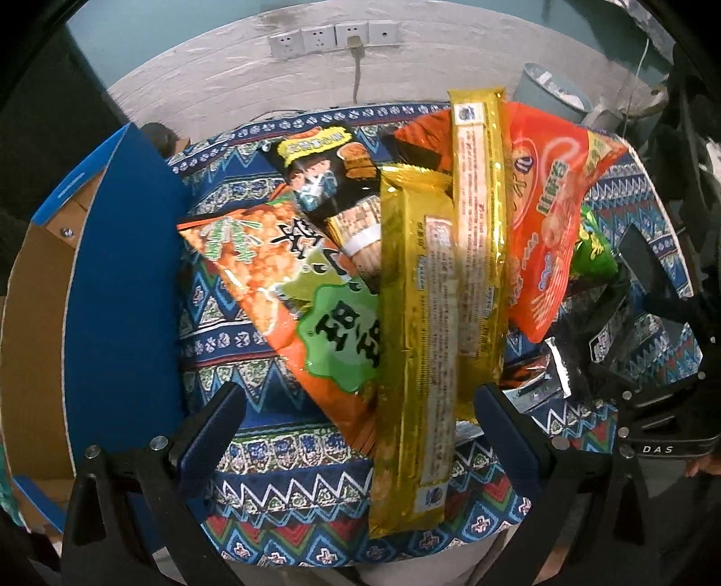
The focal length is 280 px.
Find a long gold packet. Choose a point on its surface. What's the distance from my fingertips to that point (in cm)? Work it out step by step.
Where the fingertips would meet: pixel (358, 375), depth ≈ 13.1 cm
Long gold packet: pixel (419, 286), depth ≈ 12.7 cm
Forward = object depth − fingertip depth = 12.7 − 13.1 = -0.4 cm
Right of the fingertips ≈ 2.8 cm
Down from the fingertips ≈ -4.3 cm
Total distance = √(forward² + right² + down²) = √((-0.4)² + 2.8² + (-4.3)²) = 5.1 cm
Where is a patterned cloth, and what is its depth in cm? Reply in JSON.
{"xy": [291, 491], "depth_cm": 14.8}
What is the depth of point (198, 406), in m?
0.170
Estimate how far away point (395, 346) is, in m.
0.131
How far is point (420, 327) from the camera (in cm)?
12.5
